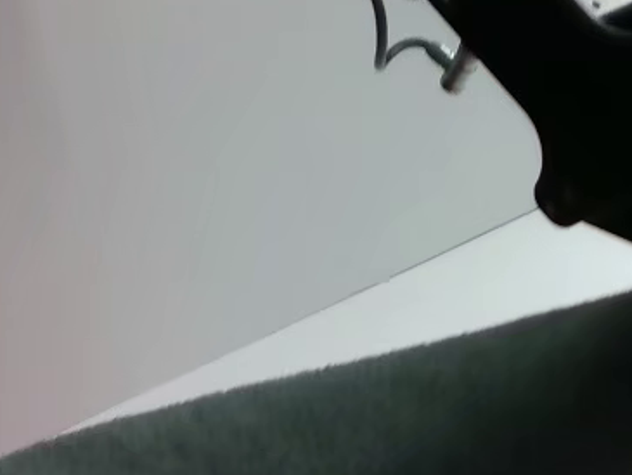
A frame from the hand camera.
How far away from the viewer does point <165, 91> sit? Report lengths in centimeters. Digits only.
67
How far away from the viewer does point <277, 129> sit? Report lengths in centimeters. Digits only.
73
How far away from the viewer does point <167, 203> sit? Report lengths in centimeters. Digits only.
71
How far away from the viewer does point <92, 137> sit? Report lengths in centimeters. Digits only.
66
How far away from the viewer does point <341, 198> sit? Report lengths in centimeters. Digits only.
79
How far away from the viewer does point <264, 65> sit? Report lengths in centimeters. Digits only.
70
